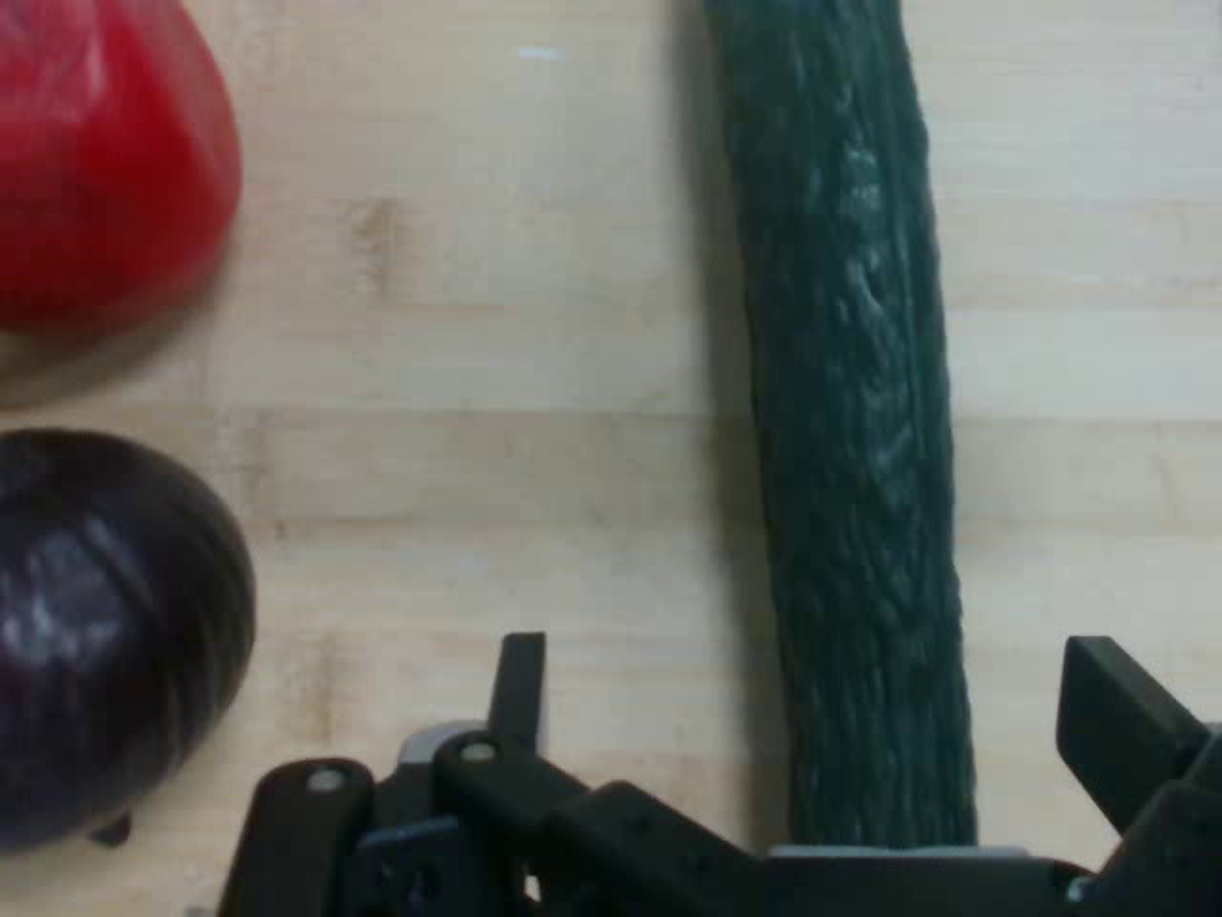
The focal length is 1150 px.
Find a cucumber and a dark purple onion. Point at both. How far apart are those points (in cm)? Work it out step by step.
Cucumber: pixel (852, 383), depth ≈ 21.2 cm
Dark purple onion: pixel (96, 633), depth ≈ 18.2 cm
Gap in the image plane ≈ 13.1 cm
Depth gap = 21.2 - 18.2 = 3.0 cm
Straight-line distance = √(gap in the image plane² + depth gap²) = √(13.1² + 3.0²) = 13.4 cm
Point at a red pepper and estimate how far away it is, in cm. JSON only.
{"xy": [96, 174], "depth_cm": 20.0}
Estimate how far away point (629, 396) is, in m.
0.251
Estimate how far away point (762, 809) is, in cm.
24.0
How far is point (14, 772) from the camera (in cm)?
17.5
